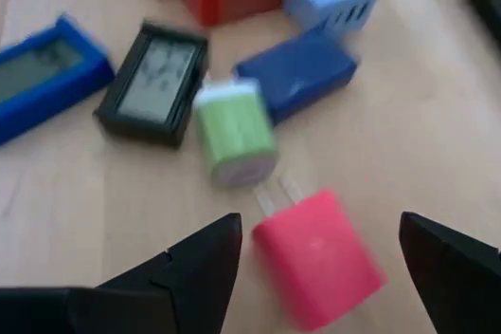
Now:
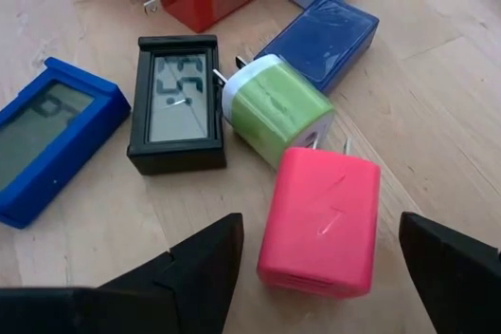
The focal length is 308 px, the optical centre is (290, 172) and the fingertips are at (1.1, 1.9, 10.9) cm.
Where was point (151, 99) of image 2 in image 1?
[133, 74]
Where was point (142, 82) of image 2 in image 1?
[131, 58]
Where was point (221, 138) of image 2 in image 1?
[177, 124]
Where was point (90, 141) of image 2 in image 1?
[70, 94]
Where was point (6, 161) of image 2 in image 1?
out of view
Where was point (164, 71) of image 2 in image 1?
[154, 54]
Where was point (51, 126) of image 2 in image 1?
[41, 72]
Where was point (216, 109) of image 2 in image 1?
[186, 98]
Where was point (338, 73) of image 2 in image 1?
[302, 100]
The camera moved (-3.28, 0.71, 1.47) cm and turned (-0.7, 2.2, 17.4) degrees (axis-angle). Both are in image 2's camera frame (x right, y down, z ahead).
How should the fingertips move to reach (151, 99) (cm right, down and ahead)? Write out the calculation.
In image 1: (133, 74)
Lens distortion: small
Corrected for the turn = (133, 74) rotated by (0.7, -2.2, -17.4) degrees = (94, 122)
Disparity in x = 94 - 151 = -57 px
Pixels from centre = 94 - 290 = -196 px
Depth = (focal length * move right - pixels from centre * move ahead) / disparity = (308 * (-3.28) - (-196) * 1.47) / (-57) = (-1010.24 - (-288.12)) / (-57) = -722.12 / (-57) = 12.7 cm
Right of the camera = (x - centre x) * depth / focal length = (151 - 290) * 12.7 / 308 = -5.7 cm
Down from the camera = (y - centre y) * depth / focal length = (99 - 172) * 12.7 / 308 = -3.0 cm
From the fingertips = (right, down, depth) - fingertips = (-5.7, -3.0, 12.7) - (1.1, 1.9, 10.9) = (-6.8, -4.9, 1.8) cm
Would closing now pinch that exact spot? no
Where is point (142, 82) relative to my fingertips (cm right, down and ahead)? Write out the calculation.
In image 1: (131, 58)
Lens distortion: small
Corrected for the turn = (131, 58) rotated by (0.7, -2.2, -17.4) degrees = (87, 107)
Disparity in x = 87 - 142 = -55 px
Pixels from centre = 87 - 290 = -203 px
Depth = (focal length * move right - pixels from centre * move ahead) / disparity = (308 * (-3.28) - (-203) * 1.47) / (-55) = (-1010.24 - (-298.41)) / (-55) = -711.83 / (-55) = 12.9 cm
Right of the camera = (x - centre x) * depth / focal length = (142 - 290) * 12.9 / 308 = -6.2 cm
Down from the camera = (y - centre y) * depth / focal length = (82 - 172) * 12.9 / 308 = -3.8 cm
From the fingertips = (right, down, depth) - fingertips = (-6.2, -3.8, 12.9) - (1.1, 1.9, 10.9) = (-7.3, -5.7, 2.0) cm
Would closing now pinch that exact spot? no
